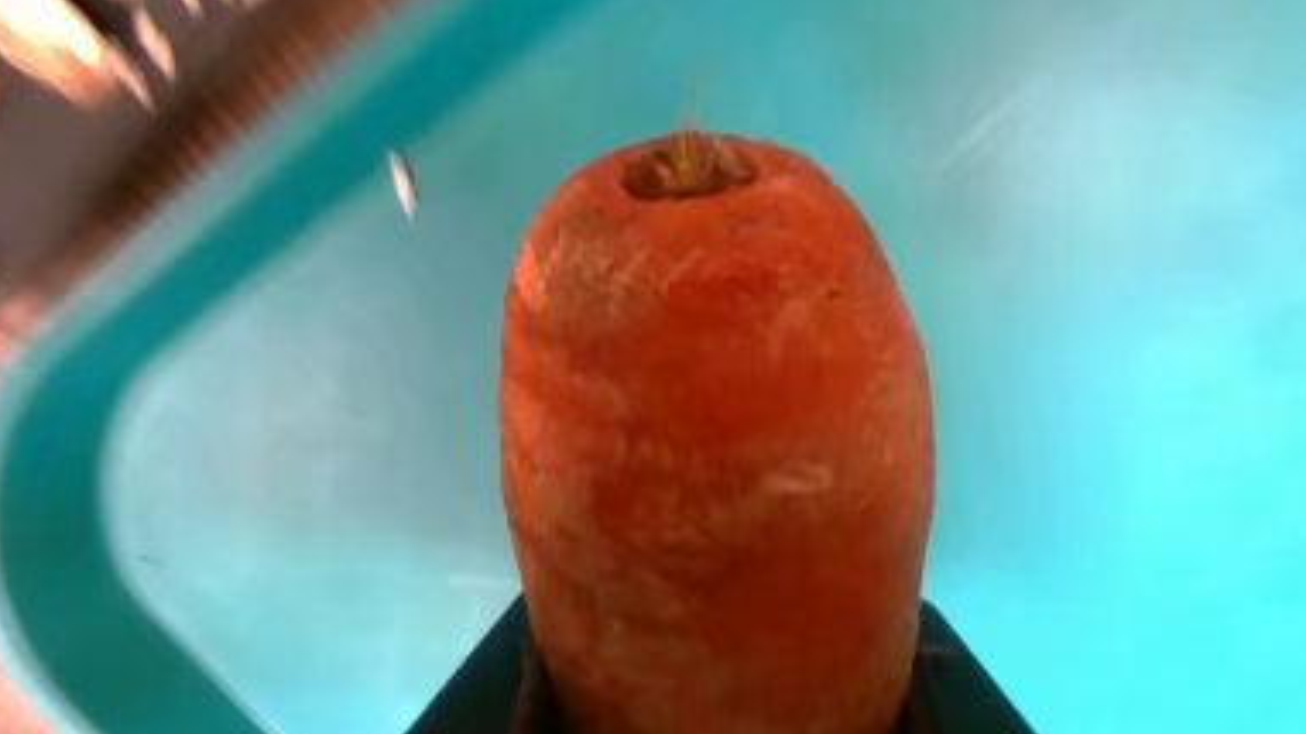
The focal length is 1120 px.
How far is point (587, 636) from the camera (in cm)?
7.3
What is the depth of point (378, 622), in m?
0.185
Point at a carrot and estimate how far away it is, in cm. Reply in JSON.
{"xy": [718, 464], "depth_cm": 6.8}
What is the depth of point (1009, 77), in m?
0.163
